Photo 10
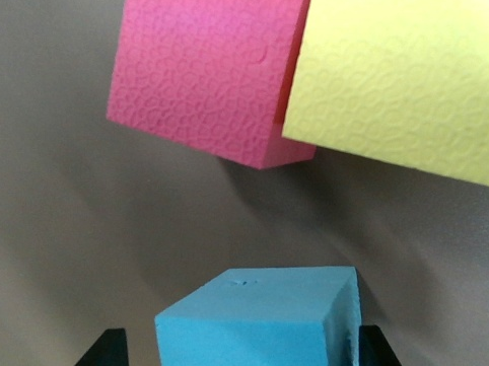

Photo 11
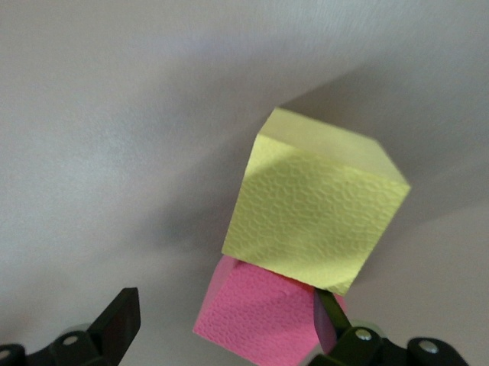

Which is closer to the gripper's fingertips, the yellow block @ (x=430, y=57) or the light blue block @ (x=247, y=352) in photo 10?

light blue block

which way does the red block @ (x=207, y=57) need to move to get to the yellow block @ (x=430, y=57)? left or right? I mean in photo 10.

right

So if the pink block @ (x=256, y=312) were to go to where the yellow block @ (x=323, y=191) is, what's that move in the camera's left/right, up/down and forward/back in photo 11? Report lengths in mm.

25 right, 64 up and 37 back

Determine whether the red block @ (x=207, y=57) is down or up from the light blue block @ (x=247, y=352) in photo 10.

up

